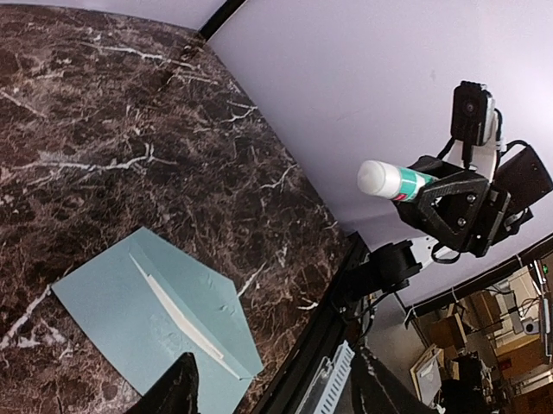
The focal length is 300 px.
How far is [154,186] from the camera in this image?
0.359 meters

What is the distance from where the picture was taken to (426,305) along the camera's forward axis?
0.721m

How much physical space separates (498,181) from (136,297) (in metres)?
0.391

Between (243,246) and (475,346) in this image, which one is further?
(475,346)

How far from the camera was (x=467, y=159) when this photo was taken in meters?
0.225

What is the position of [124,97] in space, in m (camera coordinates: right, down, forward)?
(-0.218, -0.167, 0.392)

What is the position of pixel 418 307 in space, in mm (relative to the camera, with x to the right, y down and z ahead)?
(422, 281, 734)

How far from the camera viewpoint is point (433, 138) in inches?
24.10

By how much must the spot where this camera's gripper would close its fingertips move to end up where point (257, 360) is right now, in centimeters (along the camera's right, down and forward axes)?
(-1.6, 12.6, 22.5)

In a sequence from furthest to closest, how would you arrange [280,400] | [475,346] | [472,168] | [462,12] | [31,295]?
[475,346] → [462,12] → [280,400] → [472,168] → [31,295]

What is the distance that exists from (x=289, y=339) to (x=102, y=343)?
0.257 metres

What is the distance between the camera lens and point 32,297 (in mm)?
190

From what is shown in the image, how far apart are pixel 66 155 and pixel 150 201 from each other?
11.8 centimetres

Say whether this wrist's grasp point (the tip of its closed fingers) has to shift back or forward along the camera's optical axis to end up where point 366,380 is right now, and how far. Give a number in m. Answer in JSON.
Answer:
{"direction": "back", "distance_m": 0.023}

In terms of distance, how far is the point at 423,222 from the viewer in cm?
20.4

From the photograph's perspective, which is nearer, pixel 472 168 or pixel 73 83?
pixel 472 168

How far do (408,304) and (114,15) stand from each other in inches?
40.80

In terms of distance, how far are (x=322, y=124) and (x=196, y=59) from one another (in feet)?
1.149

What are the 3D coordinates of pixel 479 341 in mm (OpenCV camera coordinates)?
(3026, 1910, 3211)

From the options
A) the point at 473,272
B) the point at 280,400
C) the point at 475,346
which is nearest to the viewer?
the point at 280,400

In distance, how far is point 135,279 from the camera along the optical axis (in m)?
0.273

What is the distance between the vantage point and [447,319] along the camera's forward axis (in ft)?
9.739

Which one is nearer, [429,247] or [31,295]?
[31,295]

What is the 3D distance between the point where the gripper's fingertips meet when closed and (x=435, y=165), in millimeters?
210

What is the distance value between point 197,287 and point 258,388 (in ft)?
0.482

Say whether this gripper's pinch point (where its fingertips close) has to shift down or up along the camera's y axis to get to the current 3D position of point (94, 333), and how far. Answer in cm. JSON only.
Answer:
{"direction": "down", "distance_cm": 5.8}

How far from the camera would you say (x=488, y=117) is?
191mm
